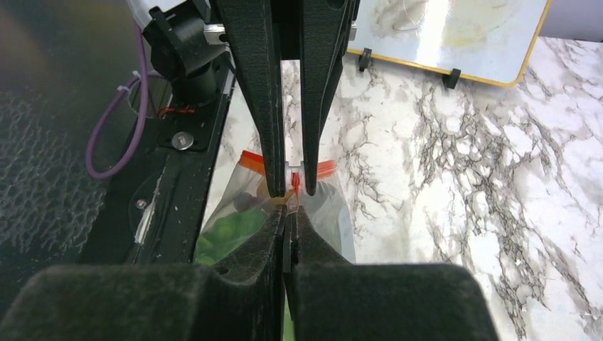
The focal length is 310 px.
Quick one: depth of the spot at <302, 245>?
Answer: 0.092 meters.
Which is farther from the spot the photo was taken from, the spot at <262, 96> or the spot at <483, 38>?
Answer: The spot at <483, 38>.
What's the straight distance from the spot at <284, 223> over to the spot at <467, 62>?
Answer: 0.503 meters.
